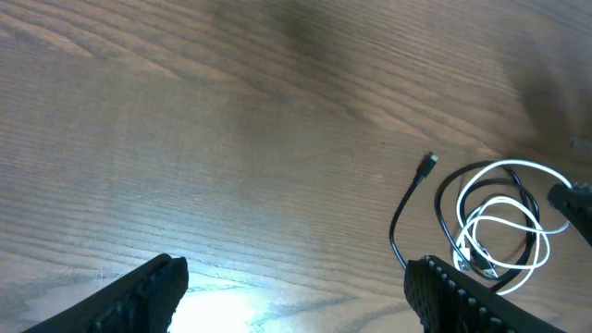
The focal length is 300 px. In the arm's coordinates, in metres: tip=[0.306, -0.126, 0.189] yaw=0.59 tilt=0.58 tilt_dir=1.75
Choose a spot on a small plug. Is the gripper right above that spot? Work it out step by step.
Small plug: pixel (428, 162)
Spot straight below the gripper: (243, 216)
Offset right in the picture ~ 0.200 m
Offset up in the picture ~ 0.058 m
Picture right, in the arm's axes = (cos(yaw), sin(yaw)) = (cos(0.59), sin(0.59)) = (0.831, 0.556)
Picture up, in the arm's axes = (-sin(yaw), cos(yaw)) = (-0.556, 0.831)
Move = offset right * picture right + offset up * picture up = 0.200 * (0.831, 0.556) + 0.058 * (-0.556, 0.831) = (0.134, 0.159) m
Goal = tip + move = (0.306, -0.126) + (0.134, 0.159) = (0.440, 0.033) m
Length of the move = sqrt(0.134**2 + 0.159**2) = 0.208 m
Lined up (within 0.02 m)? 0.208 >= 0.02, so no
